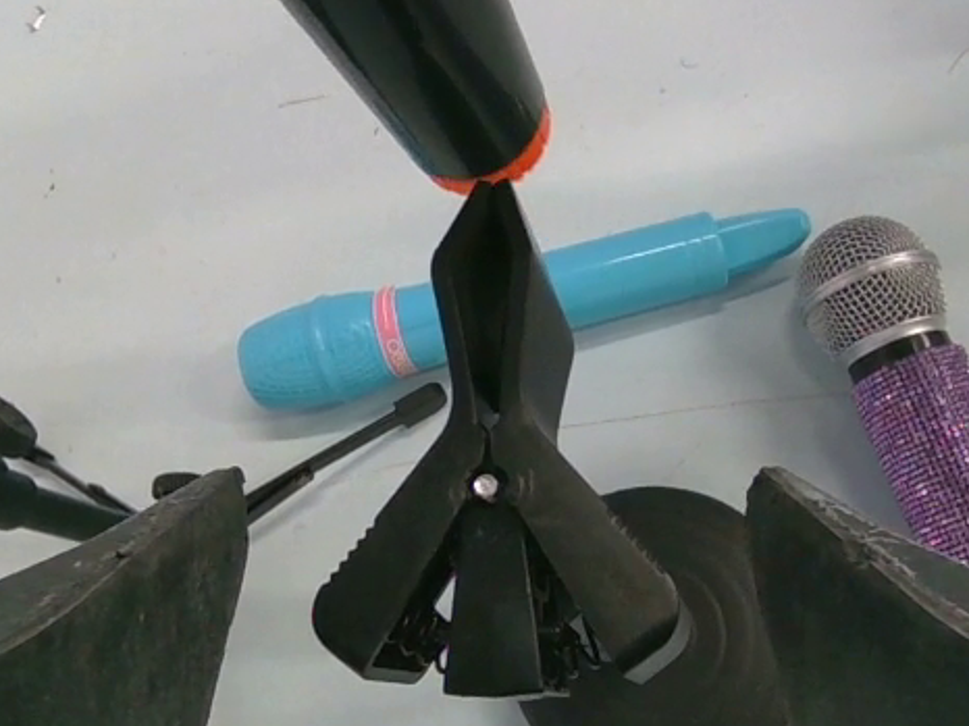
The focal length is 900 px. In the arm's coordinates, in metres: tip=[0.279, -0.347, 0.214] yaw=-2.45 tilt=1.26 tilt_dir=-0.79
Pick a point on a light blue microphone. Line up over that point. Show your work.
Light blue microphone: pixel (348, 342)
Where the gripper would land: (495, 489)
Offset right in the image ≈ -0.109 m
Offset up in the image ≈ 0.108 m
Image right, in the arm's axes = (cos(yaw), sin(yaw)) = (cos(-2.45), sin(-2.45)) = (-0.770, -0.638)
Image up, in the arm's axes = (-sin(yaw), cos(yaw)) = (0.638, -0.770)
Move = offset right × image right + offset up × image up = -0.109 × (-0.770, -0.638) + 0.108 × (0.638, -0.770) = (0.153, -0.014) m
Target = tip + move = (0.279, -0.347) + (0.153, -0.014) = (0.432, -0.361) m
Length of the move = √(0.153² + (-0.014)²) = 0.154 m
Lined up to begin with (within 0.02 m)? 0.154 ≥ 0.02, so no
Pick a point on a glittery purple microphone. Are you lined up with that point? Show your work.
Glittery purple microphone: pixel (870, 271)
Where the gripper would land: (495, 489)
Offset right in the image ≈ 0.089 m
Offset up in the image ≈ 0.111 m
Image right, in the arm's axes = (cos(yaw), sin(yaw)) = (cos(-2.45), sin(-2.45)) = (-0.770, -0.638)
Image up, in the arm's axes = (-sin(yaw), cos(yaw)) = (0.638, -0.770)
Move = offset right × image right + offset up × image up = 0.089 × (-0.770, -0.638) + 0.111 × (0.638, -0.770) = (0.002, -0.142) m
Target = tip + move = (0.279, -0.347) + (0.002, -0.142) = (0.281, -0.489) m
Length of the move = √(0.002² + (-0.142)²) = 0.142 m
Lined up (within 0.02 m)? 0.142 ≥ 0.02, so no
